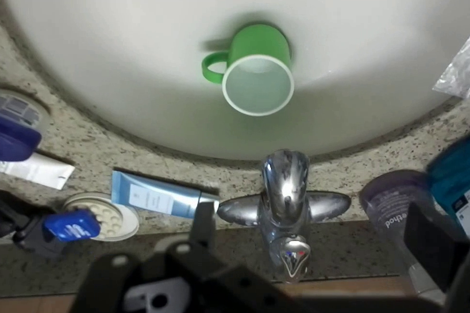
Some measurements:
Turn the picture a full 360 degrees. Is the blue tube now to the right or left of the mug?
left
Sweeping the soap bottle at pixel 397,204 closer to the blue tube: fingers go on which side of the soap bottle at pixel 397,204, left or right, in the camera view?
right
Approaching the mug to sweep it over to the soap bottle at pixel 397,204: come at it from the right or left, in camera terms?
left
